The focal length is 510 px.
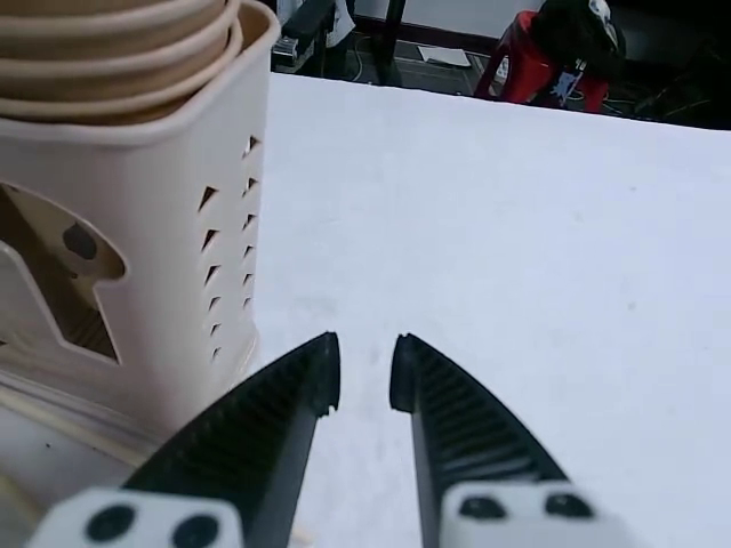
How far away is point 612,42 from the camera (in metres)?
1.232

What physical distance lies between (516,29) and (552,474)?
4.857ft

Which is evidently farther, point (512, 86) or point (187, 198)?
point (512, 86)

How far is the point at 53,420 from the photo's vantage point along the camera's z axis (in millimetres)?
214

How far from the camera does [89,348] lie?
183 millimetres

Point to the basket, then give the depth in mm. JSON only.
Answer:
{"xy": [173, 252], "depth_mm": 136}

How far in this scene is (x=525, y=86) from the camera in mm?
1330

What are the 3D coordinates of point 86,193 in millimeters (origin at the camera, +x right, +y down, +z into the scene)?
(-64, -18, 115)

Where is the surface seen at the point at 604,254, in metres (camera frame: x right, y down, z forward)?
(0.158, -0.014, 0.356)

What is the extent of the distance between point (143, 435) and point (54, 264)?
3.69 inches

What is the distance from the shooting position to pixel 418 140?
1.319 feet

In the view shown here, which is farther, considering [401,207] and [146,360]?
[401,207]

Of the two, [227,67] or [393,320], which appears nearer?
[227,67]

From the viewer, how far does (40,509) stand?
0.633ft

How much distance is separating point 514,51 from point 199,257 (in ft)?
4.558

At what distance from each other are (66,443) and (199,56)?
0.174 meters

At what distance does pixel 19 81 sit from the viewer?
10.0 centimetres

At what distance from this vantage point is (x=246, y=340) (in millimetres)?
243
